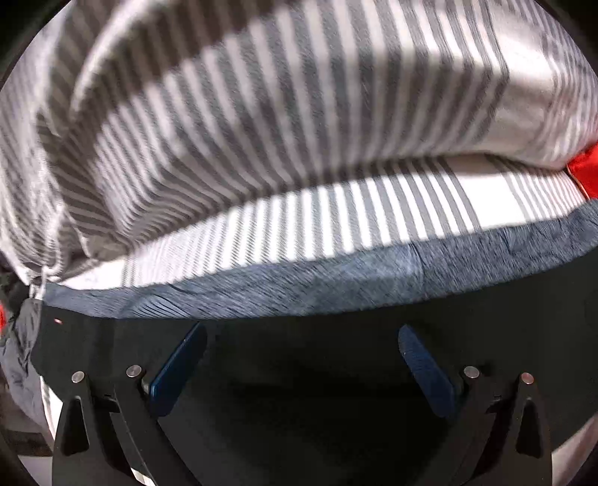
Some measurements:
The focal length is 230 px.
Q1. Is the camera closer to the pants at (336, 403) than to the spot at (235, 143)?
A1. yep

Q2. Give the depth of the striped bedding at (374, 221) relative to the camera. A rough figure will do.
A2. About 15 cm from the camera.

Q3. What's the depth to the spot at (231, 423)? A rough figure will do.
A3. About 12 cm from the camera.

